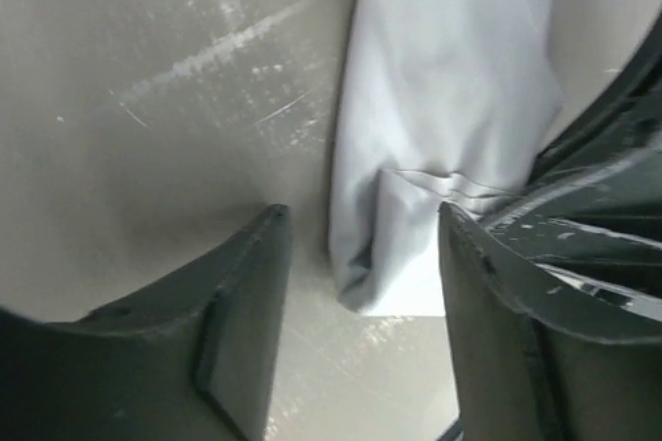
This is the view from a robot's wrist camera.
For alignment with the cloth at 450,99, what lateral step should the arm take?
Right 30 millimetres.
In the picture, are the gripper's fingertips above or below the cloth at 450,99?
Below.
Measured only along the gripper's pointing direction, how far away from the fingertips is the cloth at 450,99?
45 millimetres.
